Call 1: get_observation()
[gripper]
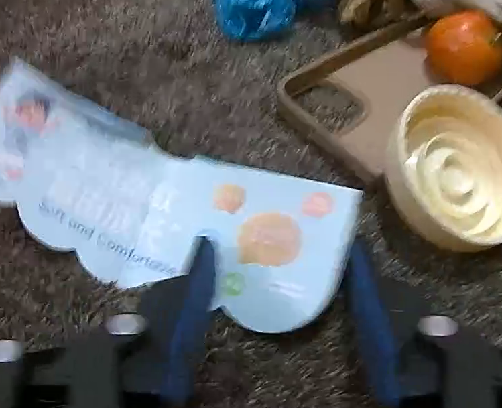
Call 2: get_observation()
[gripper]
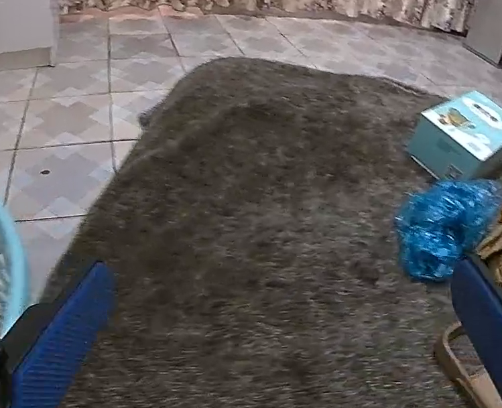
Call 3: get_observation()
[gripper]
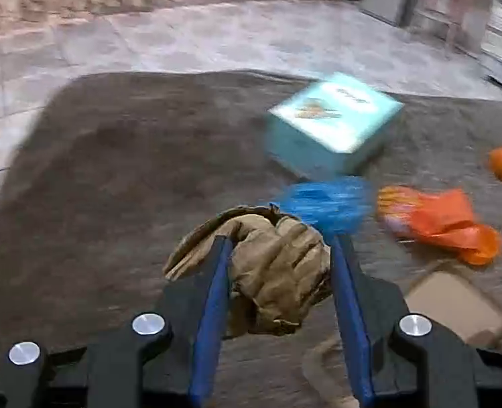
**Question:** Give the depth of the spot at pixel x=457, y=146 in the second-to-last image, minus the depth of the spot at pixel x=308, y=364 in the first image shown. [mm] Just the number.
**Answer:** 201

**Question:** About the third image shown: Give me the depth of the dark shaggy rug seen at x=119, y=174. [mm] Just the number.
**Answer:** 318

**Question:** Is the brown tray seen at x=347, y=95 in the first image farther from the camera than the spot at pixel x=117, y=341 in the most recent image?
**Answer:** Yes

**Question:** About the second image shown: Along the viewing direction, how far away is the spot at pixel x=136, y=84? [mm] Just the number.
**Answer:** 1440

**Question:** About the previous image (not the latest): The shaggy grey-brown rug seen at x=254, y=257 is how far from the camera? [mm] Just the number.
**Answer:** 257

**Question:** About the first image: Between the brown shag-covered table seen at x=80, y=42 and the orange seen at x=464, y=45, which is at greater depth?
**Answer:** brown shag-covered table

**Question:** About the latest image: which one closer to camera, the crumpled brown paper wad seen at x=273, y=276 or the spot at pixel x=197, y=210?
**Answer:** crumpled brown paper wad seen at x=273, y=276

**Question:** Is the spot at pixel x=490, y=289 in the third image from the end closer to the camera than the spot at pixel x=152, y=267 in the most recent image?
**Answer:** Yes

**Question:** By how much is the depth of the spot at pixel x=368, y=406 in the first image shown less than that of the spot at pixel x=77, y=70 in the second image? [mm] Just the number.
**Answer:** 1366

